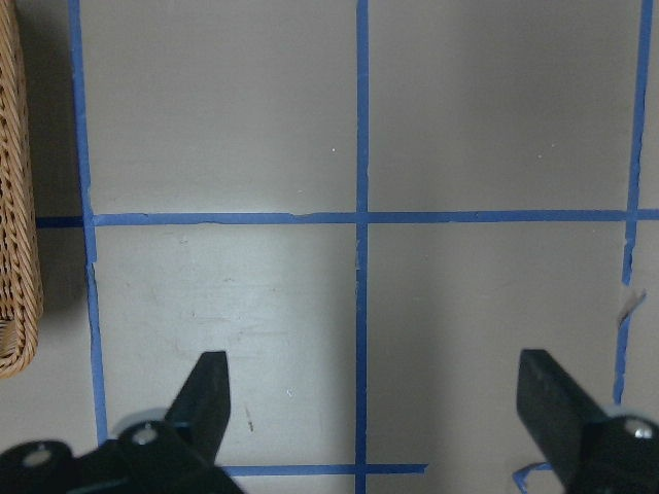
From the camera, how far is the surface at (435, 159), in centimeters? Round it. 42 cm.
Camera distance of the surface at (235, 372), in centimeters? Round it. 44 cm.
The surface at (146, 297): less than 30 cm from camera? No.
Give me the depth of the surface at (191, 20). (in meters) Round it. 0.40 m.
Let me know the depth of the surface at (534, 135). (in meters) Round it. 0.41 m.
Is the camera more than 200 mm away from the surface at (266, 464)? Yes.
